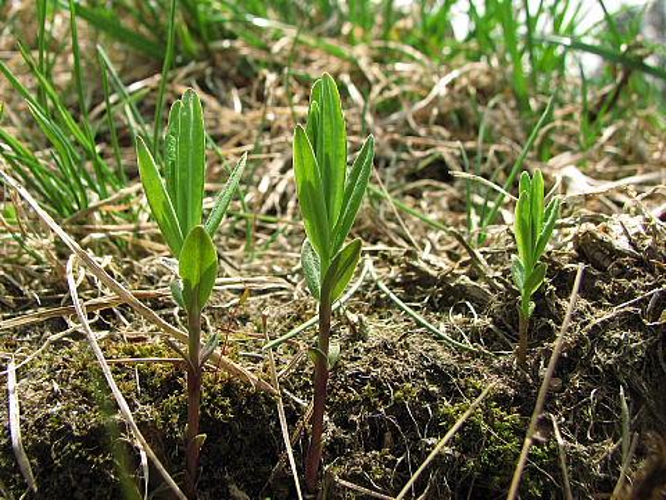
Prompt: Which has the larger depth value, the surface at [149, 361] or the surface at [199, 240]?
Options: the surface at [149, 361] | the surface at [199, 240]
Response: the surface at [149, 361]

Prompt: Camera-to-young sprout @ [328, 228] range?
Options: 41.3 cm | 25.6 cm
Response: 25.6 cm

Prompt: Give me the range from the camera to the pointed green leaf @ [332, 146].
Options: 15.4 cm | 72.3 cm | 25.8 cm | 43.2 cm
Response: 25.8 cm

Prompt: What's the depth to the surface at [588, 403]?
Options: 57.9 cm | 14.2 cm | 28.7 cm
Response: 28.7 cm

